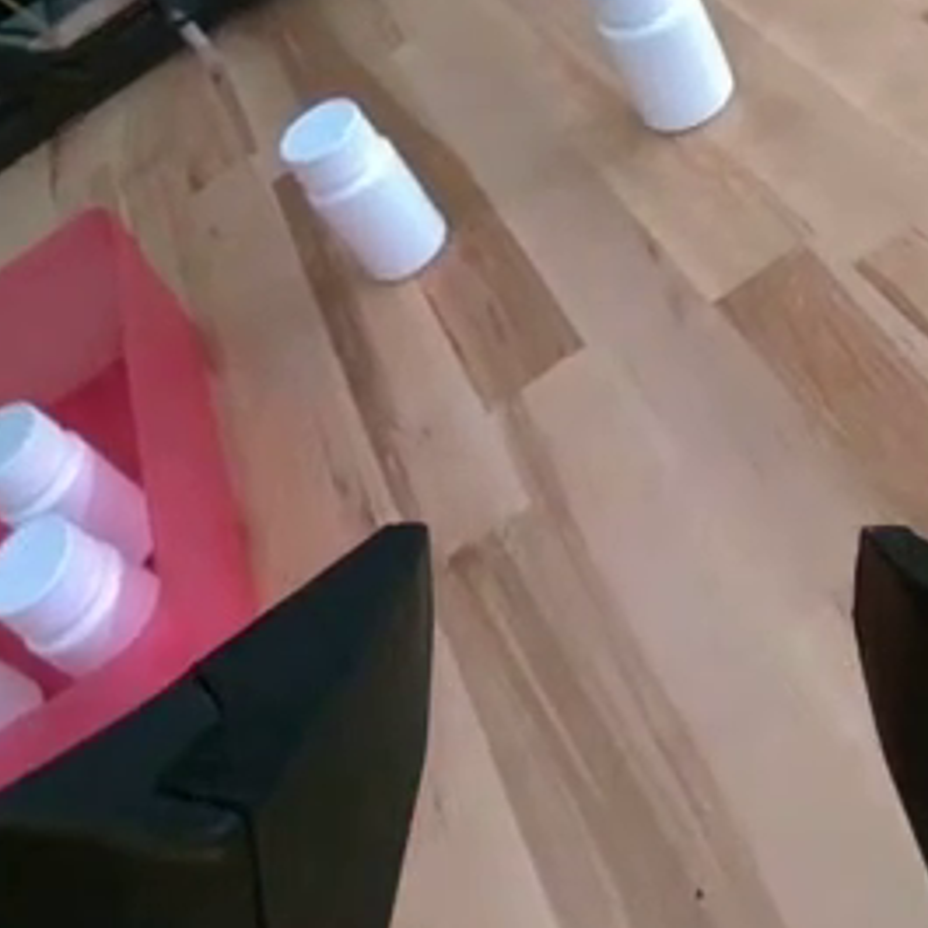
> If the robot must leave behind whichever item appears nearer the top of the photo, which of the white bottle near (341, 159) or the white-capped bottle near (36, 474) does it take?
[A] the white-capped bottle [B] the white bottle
[A] the white-capped bottle
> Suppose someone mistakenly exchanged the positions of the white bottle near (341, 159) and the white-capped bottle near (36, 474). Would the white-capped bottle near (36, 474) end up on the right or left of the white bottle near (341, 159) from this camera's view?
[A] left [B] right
[B] right
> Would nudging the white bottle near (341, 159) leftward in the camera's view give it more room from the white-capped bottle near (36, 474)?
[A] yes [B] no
[B] no
